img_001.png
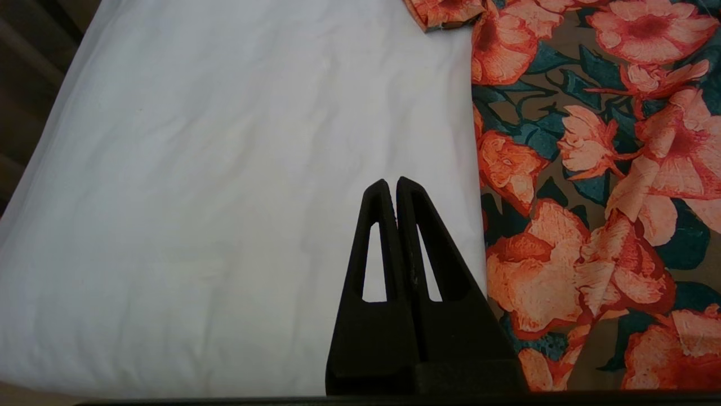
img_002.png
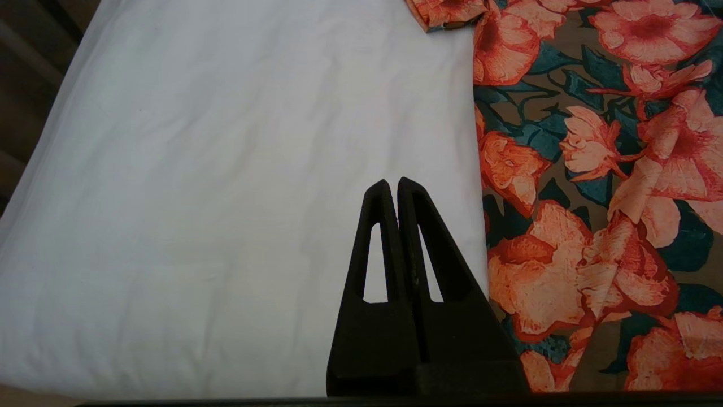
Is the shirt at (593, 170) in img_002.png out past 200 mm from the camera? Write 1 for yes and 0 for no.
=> 1
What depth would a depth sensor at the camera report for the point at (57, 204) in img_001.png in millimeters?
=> Around 314 mm.
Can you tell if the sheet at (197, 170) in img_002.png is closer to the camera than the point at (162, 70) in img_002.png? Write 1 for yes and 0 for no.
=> 1
